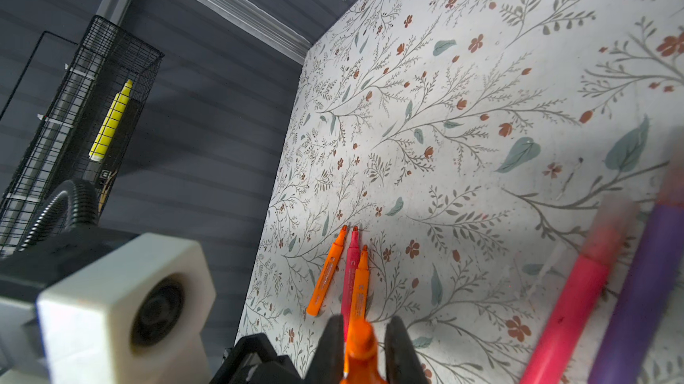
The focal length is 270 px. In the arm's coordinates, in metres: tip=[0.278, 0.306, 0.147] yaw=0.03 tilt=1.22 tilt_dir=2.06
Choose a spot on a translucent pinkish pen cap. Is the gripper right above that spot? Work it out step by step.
Translucent pinkish pen cap: at (683, 182)
Going straight down, the gripper lands at: (364, 332)
Gap right in the image ≈ 0.096 m
Gap up in the image ≈ 0.058 m
Image right, in the arm's axes = (cos(yaw), sin(yaw)) = (cos(0.03), sin(0.03)) = (1.000, 0.030)
Image up, in the arm's axes = (-sin(yaw), cos(yaw)) = (-0.030, 1.000)
Move = gap right × image right + gap up × image up = 0.096 × (1.000, 0.030) + 0.058 × (-0.030, 1.000) = (0.094, 0.061) m
Target = tip + move = (0.278, 0.306) + (0.094, 0.061) = (0.372, 0.367) m
Length of the move = √(0.094² + 0.061²) = 0.112 m
Lined up (within 0.02 m)? 0.112 ≥ 0.02, so no
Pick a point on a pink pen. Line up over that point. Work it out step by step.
Pink pen: at (353, 253)
Going straight down, the gripper lands at: (364, 332)
Gap right in the image ≈ -0.166 m
Gap up in the image ≈ 0.085 m
Image right, in the arm's axes = (cos(yaw), sin(yaw)) = (cos(0.03), sin(0.03)) = (1.000, 0.030)
Image up, in the arm's axes = (-sin(yaw), cos(yaw)) = (-0.030, 1.000)
Move = gap right × image right + gap up × image up = -0.166 × (1.000, 0.030) + 0.085 × (-0.030, 1.000) = (-0.169, 0.080) m
Target = tip + move = (0.278, 0.306) + (-0.169, 0.080) = (0.109, 0.386) m
Length of the move = √((-0.169)² + 0.080²) = 0.187 m
Lined up already (within 0.02 m)? 0.187 ≥ 0.02, so no
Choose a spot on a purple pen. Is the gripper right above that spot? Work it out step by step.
Purple pen: at (652, 277)
Going straight down, the gripper lands at: (364, 332)
Gap right in the image ≈ 0.069 m
Gap up in the image ≈ 0.021 m
Image right, in the arm's axes = (cos(yaw), sin(yaw)) = (cos(0.03), sin(0.03)) = (1.000, 0.030)
Image up, in the arm's axes = (-sin(yaw), cos(yaw)) = (-0.030, 1.000)
Move = gap right × image right + gap up × image up = 0.069 × (1.000, 0.030) + 0.021 × (-0.030, 1.000) = (0.068, 0.023) m
Target = tip + move = (0.278, 0.306) + (0.068, 0.023) = (0.346, 0.329) m
Length of the move = √(0.068² + 0.023²) = 0.072 m
Lined up (within 0.02 m)? 0.072 ≥ 0.02, so no
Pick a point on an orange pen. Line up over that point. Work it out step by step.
Orange pen: at (321, 288)
Going straight down, the gripper lands at: (364, 332)
Gap right in the image ≈ -0.234 m
Gap up in the image ≈ 0.058 m
Image right, in the arm's axes = (cos(yaw), sin(yaw)) = (cos(0.03), sin(0.03)) = (1.000, 0.030)
Image up, in the arm's axes = (-sin(yaw), cos(yaw)) = (-0.030, 1.000)
Move = gap right × image right + gap up × image up = -0.234 × (1.000, 0.030) + 0.058 × (-0.030, 1.000) = (-0.236, 0.051) m
Target = tip + move = (0.278, 0.306) + (-0.236, 0.051) = (0.042, 0.357) m
Length of the move = √((-0.236)² + 0.051²) = 0.241 m
Lined up already (within 0.02 m)? 0.241 ≥ 0.02, so no
